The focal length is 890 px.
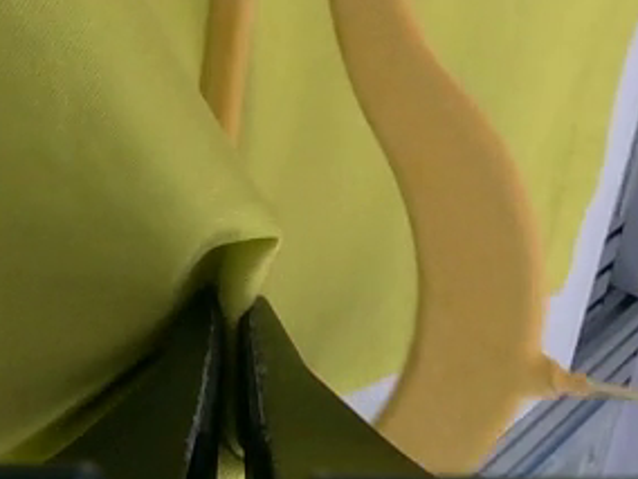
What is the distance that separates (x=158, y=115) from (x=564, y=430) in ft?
1.790

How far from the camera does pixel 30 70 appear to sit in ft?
0.401

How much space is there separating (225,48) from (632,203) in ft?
1.643

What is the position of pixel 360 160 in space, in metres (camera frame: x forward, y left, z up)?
(0.274, -0.012, 0.024)

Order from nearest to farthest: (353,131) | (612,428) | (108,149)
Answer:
(108,149)
(353,131)
(612,428)

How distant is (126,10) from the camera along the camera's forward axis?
128 mm

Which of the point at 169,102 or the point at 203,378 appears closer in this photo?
the point at 203,378

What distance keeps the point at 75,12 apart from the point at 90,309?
4.4cm

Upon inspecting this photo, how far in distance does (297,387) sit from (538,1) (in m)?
0.249

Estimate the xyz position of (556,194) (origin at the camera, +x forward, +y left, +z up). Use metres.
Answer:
(0.413, -0.108, 0.021)

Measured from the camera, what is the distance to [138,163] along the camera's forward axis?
5.05 inches

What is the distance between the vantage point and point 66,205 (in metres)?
0.129

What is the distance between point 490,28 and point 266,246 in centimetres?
18.3

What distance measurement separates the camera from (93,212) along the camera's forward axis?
12.9cm

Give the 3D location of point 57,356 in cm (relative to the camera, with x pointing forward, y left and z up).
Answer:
(13.5, 4.1, -1.8)

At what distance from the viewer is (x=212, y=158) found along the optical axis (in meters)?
0.136

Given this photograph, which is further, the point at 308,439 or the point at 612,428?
the point at 612,428

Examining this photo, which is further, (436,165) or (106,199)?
(436,165)

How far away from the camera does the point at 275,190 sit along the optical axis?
24.6 cm

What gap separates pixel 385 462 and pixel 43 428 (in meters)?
0.074

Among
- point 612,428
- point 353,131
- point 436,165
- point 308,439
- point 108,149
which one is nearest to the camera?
point 308,439

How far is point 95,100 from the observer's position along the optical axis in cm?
12.5

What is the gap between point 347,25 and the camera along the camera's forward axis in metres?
0.150
